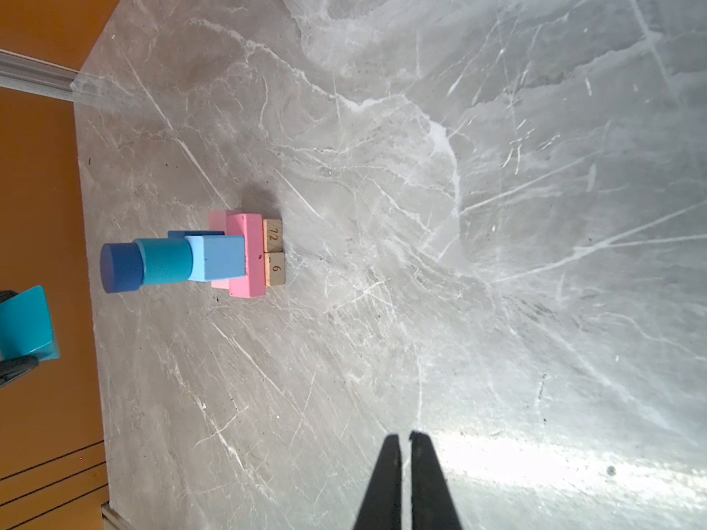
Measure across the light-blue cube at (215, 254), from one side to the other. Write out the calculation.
Physical size ~ 3.0 cm
Edge pixels: (214, 235), (217, 280)
Size in pixels = sqrt((217 - 214)**2 + (280 - 235)**2) = 45 px
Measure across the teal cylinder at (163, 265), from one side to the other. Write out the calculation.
Physical size ~ 2.8 cm
Edge pixels: (162, 239), (165, 283)
Size in pixels = sqrt((165 - 162)**2 + (283 - 239)**2) = 44 px
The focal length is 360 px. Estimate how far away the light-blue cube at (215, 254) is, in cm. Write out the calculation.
Depth = focal length * physical size / size in pixels = 360 * 3.0 / 45 = 24.0 cm
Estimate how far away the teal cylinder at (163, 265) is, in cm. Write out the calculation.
Depth = focal length * physical size / size in pixels = 360 * 2.8 / 44 = 22.9 cm
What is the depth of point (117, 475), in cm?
57.6
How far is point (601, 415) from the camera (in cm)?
15.8
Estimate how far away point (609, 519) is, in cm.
15.7
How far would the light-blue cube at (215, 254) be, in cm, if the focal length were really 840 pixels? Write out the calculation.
Depth = focal length * physical size / size in pixels = 840 * 3.0 / 45 = 56.0 cm
